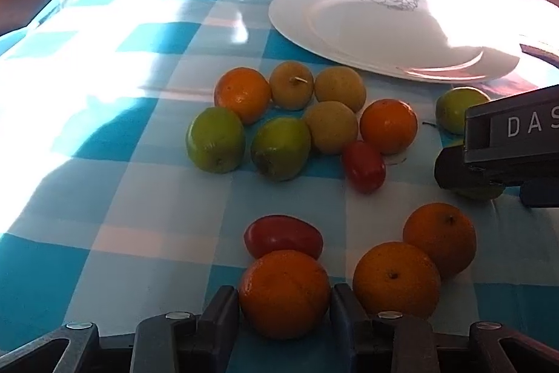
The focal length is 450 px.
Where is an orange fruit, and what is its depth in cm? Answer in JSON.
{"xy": [284, 292], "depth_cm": 14.1}
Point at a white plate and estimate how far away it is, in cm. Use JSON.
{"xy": [426, 32], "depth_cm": 35.3}
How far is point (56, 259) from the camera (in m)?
0.183
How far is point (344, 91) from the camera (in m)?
0.252
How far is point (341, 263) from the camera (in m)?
0.191
